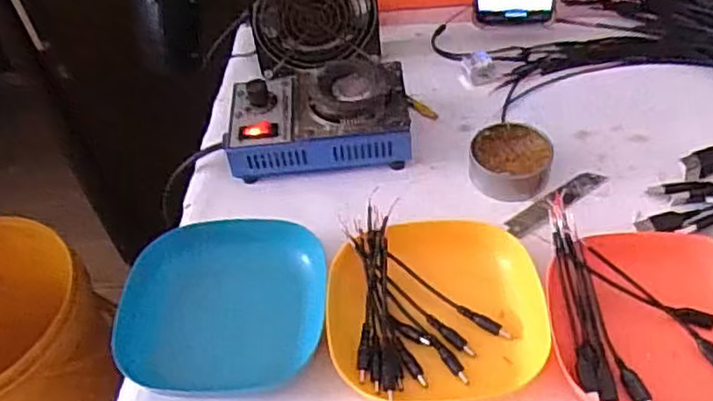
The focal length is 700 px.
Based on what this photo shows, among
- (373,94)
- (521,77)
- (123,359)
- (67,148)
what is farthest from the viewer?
(67,148)

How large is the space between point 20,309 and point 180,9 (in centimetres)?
56.4

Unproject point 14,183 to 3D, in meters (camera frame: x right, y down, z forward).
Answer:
(-0.635, -0.032, 1.296)

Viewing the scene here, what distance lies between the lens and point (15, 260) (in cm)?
101.5

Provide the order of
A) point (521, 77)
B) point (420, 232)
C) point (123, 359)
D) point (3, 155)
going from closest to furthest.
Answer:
point (123, 359) → point (420, 232) → point (521, 77) → point (3, 155)

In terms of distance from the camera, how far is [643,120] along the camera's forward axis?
59.4 cm

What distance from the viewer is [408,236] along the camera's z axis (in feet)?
1.632

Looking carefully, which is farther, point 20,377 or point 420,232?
point 20,377

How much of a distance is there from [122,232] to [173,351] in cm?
66.3

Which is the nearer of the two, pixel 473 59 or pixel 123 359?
pixel 123 359

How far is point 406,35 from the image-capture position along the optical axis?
28.00 inches

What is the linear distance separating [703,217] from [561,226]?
11.6cm

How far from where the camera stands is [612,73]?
2.096ft

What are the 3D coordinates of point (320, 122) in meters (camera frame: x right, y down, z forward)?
(-0.029, -0.064, 0.566)

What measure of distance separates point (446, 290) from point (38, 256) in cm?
78.2

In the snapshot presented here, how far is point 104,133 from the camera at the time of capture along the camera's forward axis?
0.990 meters

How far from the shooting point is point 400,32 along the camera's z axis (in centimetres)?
71.5

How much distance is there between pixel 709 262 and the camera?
464 mm

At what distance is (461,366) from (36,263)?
0.816m

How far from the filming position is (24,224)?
1012 mm

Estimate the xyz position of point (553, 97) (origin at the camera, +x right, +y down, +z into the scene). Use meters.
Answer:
(0.176, -0.092, 0.625)

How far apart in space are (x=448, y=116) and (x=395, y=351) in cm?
25.4

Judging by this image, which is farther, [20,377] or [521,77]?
[20,377]
